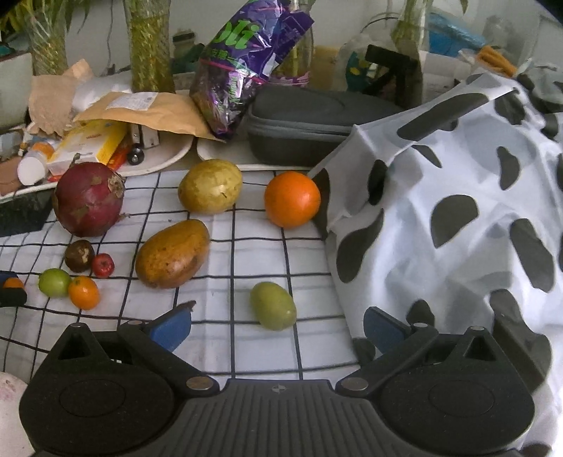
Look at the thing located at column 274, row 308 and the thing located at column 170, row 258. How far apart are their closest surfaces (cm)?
4.5
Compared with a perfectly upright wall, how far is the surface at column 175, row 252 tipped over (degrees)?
70
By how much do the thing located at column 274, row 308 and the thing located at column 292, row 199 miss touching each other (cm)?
6.6
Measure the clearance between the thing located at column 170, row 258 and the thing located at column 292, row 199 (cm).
5.6
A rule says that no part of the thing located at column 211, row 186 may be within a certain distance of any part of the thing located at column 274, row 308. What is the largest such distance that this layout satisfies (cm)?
8.3
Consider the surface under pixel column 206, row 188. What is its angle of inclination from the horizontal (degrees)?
42
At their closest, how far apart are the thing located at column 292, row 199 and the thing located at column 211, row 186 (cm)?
2.2
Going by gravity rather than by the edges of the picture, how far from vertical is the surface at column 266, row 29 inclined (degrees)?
8
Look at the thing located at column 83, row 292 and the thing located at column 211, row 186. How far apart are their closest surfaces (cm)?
10.6
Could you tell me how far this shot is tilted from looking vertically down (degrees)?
42
